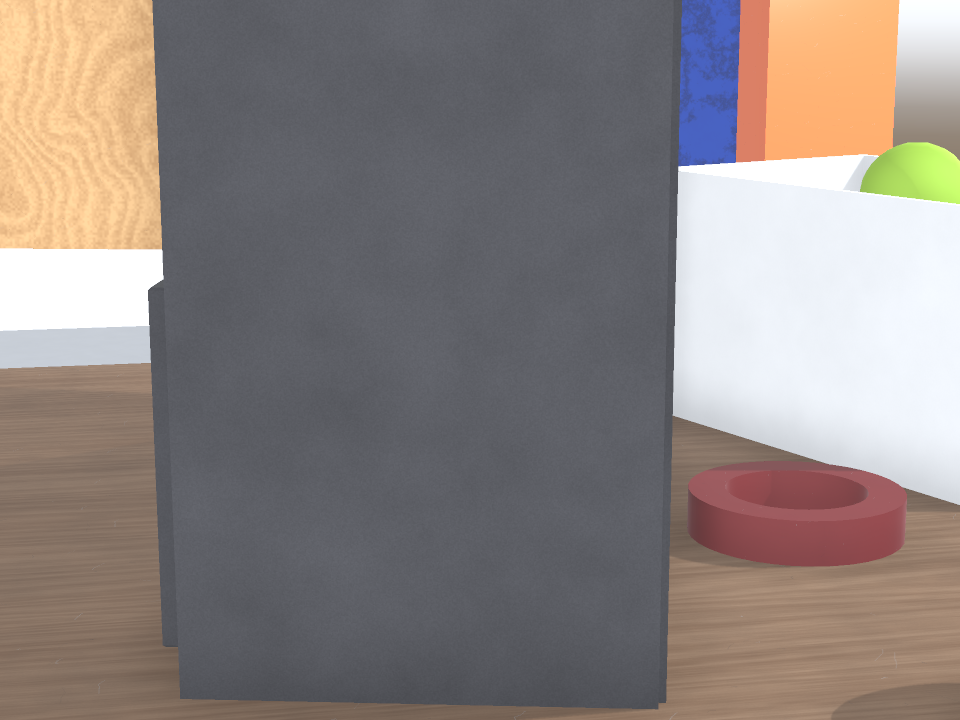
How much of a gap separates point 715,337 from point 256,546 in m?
0.520

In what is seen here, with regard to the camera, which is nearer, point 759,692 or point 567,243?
point 567,243

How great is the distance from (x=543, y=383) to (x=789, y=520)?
0.247 m

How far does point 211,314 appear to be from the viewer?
2.164 ft

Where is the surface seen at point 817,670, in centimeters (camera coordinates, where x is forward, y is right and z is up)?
(72.2, 14.5, -13.3)

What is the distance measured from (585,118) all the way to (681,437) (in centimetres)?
50.8

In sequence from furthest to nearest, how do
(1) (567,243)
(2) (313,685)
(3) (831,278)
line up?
(3) (831,278), (2) (313,685), (1) (567,243)

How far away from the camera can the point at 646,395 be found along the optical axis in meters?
0.656

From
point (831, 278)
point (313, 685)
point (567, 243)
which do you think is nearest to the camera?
point (567, 243)

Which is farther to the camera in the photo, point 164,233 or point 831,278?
point 831,278

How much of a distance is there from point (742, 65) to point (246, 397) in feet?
7.699

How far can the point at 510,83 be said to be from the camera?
2.083ft

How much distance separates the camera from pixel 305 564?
26.71 inches

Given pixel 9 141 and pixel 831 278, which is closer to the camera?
pixel 9 141

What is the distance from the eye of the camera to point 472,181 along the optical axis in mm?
643

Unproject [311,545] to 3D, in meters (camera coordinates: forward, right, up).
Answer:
(0.677, -0.068, -0.074)

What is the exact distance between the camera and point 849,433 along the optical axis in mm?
1030

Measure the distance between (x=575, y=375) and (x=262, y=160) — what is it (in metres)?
0.146

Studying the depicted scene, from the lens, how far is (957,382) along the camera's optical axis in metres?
0.953

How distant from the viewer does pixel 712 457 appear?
1.065 metres

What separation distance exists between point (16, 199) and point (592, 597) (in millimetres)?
281

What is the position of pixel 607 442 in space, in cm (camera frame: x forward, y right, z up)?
(66.1, 5.0, -3.2)

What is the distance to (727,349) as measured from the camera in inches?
44.00
